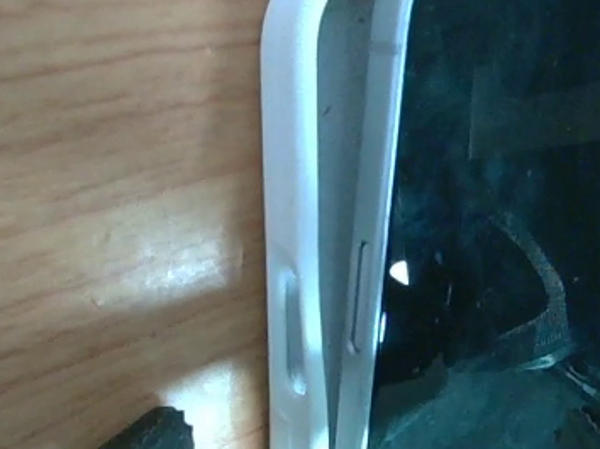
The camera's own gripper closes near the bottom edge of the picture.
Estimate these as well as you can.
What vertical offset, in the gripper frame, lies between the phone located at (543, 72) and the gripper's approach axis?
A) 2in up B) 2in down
A)
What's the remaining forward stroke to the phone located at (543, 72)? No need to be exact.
1in
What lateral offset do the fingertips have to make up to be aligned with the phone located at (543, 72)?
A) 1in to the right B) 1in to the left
A)
